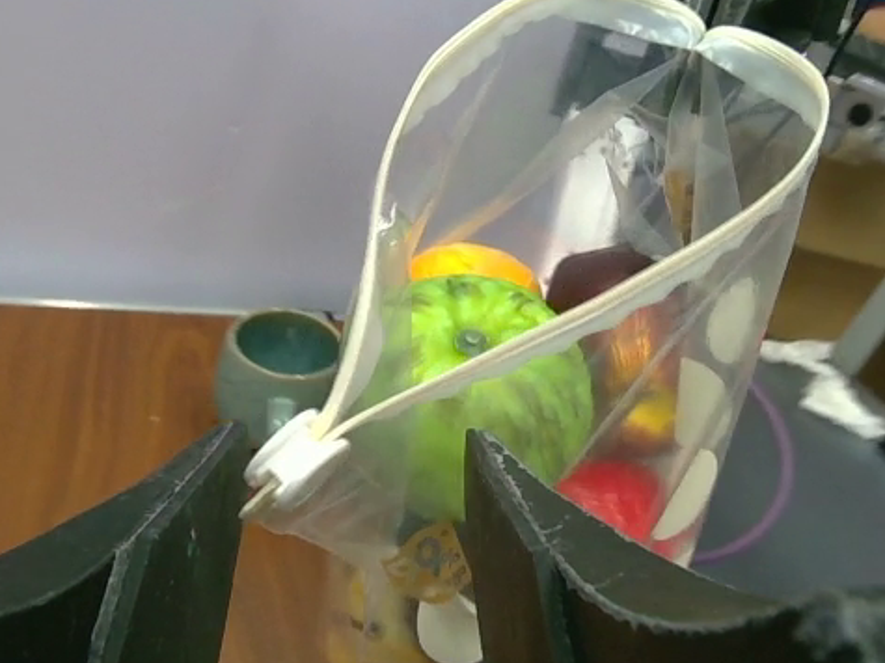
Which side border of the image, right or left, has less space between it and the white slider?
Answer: Left.
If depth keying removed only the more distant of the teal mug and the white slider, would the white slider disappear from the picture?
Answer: No.
